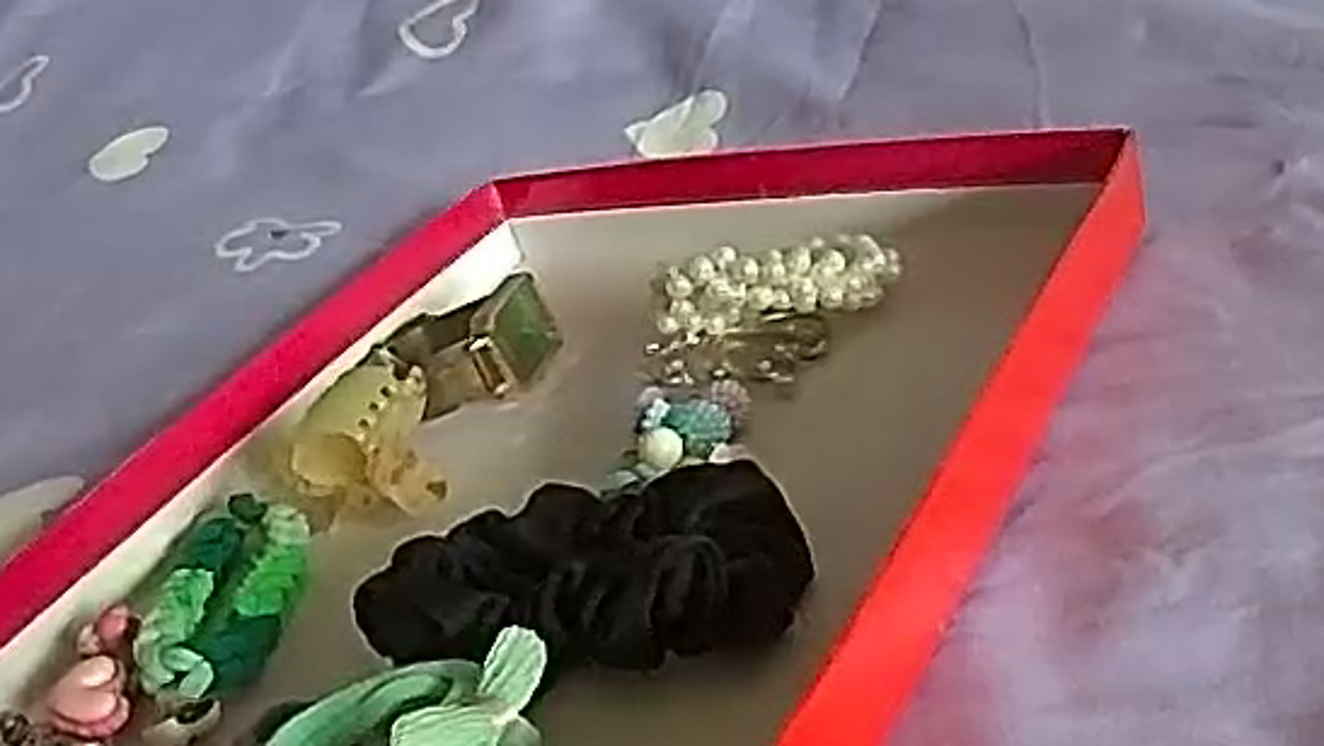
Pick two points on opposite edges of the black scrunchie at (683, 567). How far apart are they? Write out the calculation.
Actual size ≈ 8.8 cm
Edge pixels: (353, 611), (809, 548)
Size in pixels = √((809 - 353)² + (611 - 548)²) = 460 px
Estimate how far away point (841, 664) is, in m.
0.22
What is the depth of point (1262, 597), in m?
0.25
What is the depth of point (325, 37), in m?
0.62
